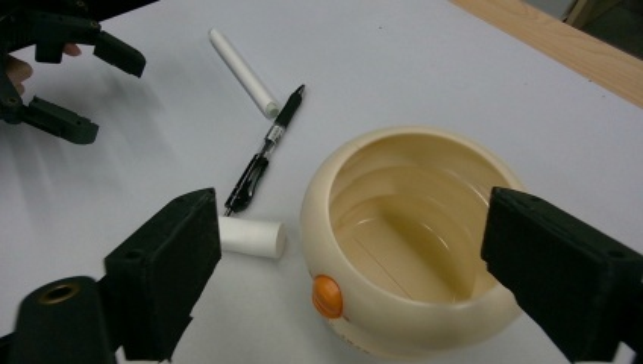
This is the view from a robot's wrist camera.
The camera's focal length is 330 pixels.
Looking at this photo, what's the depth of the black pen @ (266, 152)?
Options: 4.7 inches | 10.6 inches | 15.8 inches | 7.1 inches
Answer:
10.6 inches
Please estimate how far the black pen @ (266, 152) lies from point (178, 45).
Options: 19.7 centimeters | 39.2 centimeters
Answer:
19.7 centimeters
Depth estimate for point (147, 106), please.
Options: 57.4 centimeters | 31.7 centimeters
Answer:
31.7 centimeters
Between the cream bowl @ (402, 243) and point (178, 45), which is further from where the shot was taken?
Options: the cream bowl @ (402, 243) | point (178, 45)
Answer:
point (178, 45)
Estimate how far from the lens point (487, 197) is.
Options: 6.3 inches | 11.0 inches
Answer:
6.3 inches
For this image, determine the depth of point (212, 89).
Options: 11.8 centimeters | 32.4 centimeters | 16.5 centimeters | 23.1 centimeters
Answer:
32.4 centimeters
